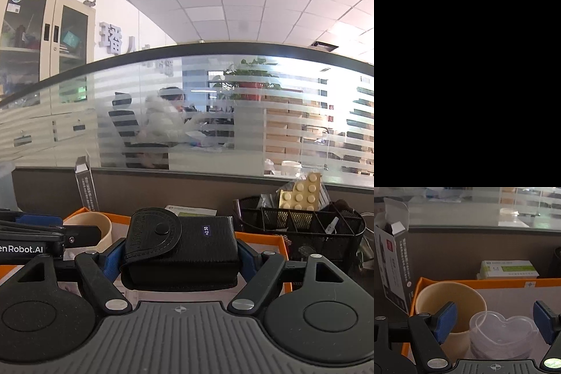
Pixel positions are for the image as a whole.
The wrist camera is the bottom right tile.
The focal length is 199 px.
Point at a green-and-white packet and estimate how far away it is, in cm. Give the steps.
Pixel: (509, 269)
Edges: (480, 269), (535, 269)
Span in the image = 535 - 480 = 55 px
True span ≈ 9.9 cm
Depth = focal length × true span / span in the image = 199 × 9.9 / 55 = 35.8 cm
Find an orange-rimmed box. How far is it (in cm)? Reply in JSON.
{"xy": [504, 284], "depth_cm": 24.9}
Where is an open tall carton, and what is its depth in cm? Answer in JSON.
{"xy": [393, 260], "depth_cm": 25.8}
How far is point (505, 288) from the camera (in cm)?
25.2
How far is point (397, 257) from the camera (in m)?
0.250
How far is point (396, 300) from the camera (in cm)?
30.6
